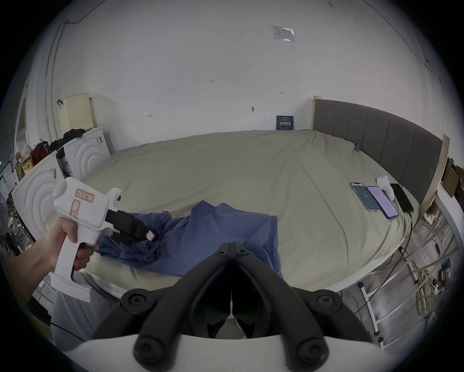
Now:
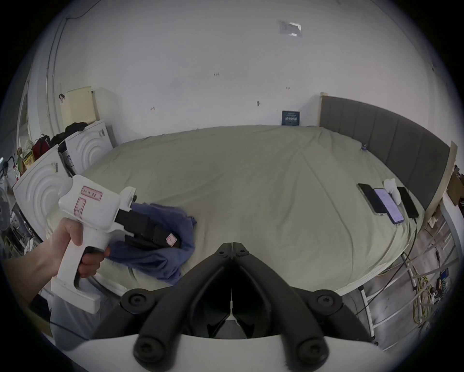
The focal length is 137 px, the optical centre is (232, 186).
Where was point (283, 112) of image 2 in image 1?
[278, 117]
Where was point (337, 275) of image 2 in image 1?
[332, 269]
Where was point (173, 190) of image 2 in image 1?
[171, 194]
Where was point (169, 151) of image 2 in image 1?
[167, 157]
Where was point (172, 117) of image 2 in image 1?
[169, 124]
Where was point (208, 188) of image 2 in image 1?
[205, 192]
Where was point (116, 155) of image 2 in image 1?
[114, 162]
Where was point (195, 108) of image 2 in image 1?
[191, 115]
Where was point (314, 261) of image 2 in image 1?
[308, 257]
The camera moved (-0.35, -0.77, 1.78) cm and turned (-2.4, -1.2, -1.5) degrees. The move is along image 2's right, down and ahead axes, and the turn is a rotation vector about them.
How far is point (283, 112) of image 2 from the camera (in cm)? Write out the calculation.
Same point in image 1: (278, 117)
Lens distortion: too large to triangulate
Estimated depth ~ 109.1 cm
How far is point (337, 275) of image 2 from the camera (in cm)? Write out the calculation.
Same point in image 1: (332, 269)
Lens distortion: too large to triangulate
Estimated depth ~ 16.7 cm
